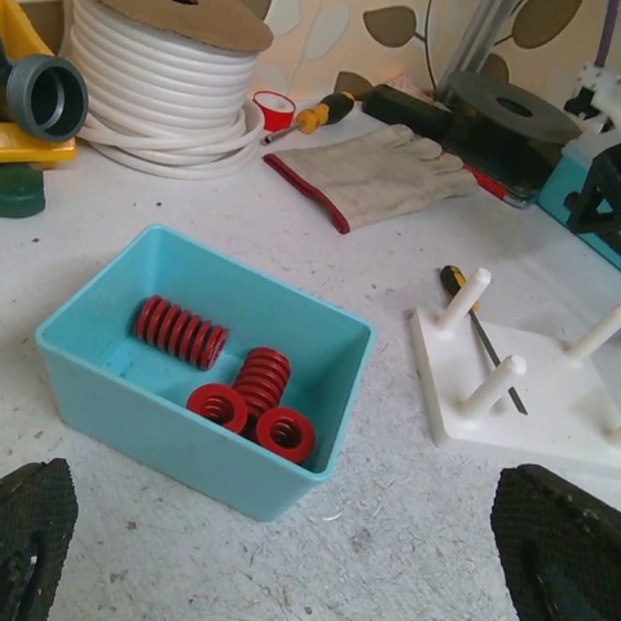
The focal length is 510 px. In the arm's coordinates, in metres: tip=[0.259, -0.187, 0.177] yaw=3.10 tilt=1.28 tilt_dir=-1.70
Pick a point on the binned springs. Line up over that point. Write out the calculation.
Binned springs: pixel (181, 333)
Where the gripper would land: below the picture
Offset right in the picture ≈ -0.030 m
Offset up in the picture ≈ 0.167 m
Picture right, in the arm's axes = (cos(yaw), sin(yaw)) = (cos(3.10), sin(3.10)) = (-0.999, 0.042)
Picture up, in the arm's axes = (-sin(yaw), cos(yaw)) = (-0.042, -0.999)
Move = offset right × picture right + offset up × picture up = -0.030 × (-0.999, 0.042) + 0.167 × (-0.042, -0.999) = (0.023, -0.168) m
Target = tip + move = (0.259, -0.187) + (0.023, -0.168) = (0.282, -0.355) m
Length of the move = √(0.023² + (-0.168)²) = 0.170 m
Lined up to begin with (within 0.02 m)? 0.170 ≥ 0.02, so no
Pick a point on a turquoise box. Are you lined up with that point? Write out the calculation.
Turquoise box: pixel (162, 434)
Where the gripper would land: below the picture
Offset right in the picture ≈ -0.029 m
Offset up in the picture ≈ 0.086 m
Picture right, in the arm's axes = (cos(yaw), sin(yaw)) = (cos(3.10), sin(3.10)) = (-0.999, 0.042)
Picture up, in the arm's axes = (-sin(yaw), cos(yaw)) = (-0.042, -0.999)
Move = offset right × picture right + offset up × picture up = -0.029 × (-0.999, 0.042) + 0.086 × (-0.042, -0.999) = (0.025, -0.087) m
Target = tip + move = (0.259, -0.187) + (0.025, -0.087) = (0.284, -0.274) m
Length of the move = √(0.025² + (-0.087)²) = 0.091 m
Lined up (within 0.02 m)? 0.091 ≥ 0.02, so no
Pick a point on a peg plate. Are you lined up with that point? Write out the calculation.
Peg plate: pixel (550, 417)
Where the gripper would land: below the picture
Offset right in the picture ≈ 0.239 m
Offset up in the picture ≈ 0.172 m
Picture right, in the arm's axes = (cos(yaw), sin(yaw)) = (cos(3.10), sin(3.10)) = (-0.999, 0.042)
Picture up, in the arm's axes = (-sin(yaw), cos(yaw)) = (-0.042, -0.999)
Move = offset right × picture right + offset up × picture up = 0.239 × (-0.999, 0.042) + 0.172 × (-0.042, -0.999) = (-0.246, -0.162) m
Target = tip + move = (0.259, -0.187) + (-0.246, -0.162) = (0.013, -0.349) m
Length of the move = √((-0.246)² + (-0.162)²) = 0.295 m
Lined up (within 0.02 m)? 0.295 ≥ 0.02, so no
